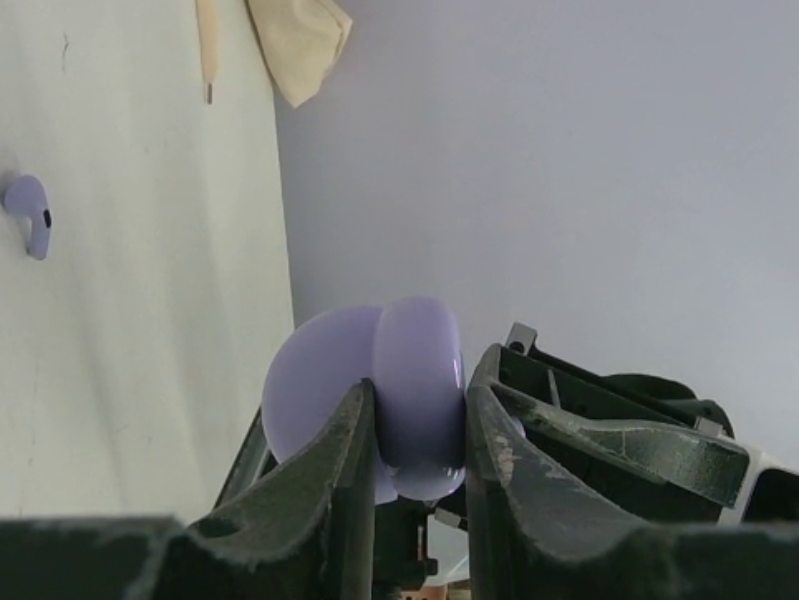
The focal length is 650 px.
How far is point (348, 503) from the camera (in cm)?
8.4
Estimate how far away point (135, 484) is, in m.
0.338
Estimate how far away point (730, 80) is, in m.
0.672
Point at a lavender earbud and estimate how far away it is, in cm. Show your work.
Pixel: (25, 198)
Edge pixels: (15, 180), (48, 246)
Size in the image = sqrt((48 - 15)**2 + (246 - 180)**2) = 74 px
True size ~ 2.7 cm
Distance from the camera = focal length * true size / size in the image = 650 * 2.7 / 74 = 23.7 cm
